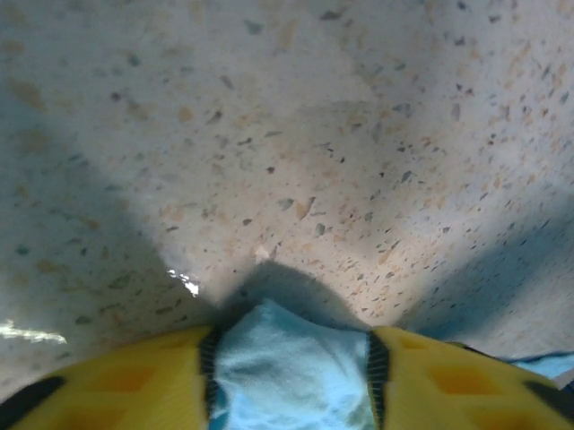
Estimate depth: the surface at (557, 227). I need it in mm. 157
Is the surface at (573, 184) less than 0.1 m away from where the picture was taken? No
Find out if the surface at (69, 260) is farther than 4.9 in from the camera No
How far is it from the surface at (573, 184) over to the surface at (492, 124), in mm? 75
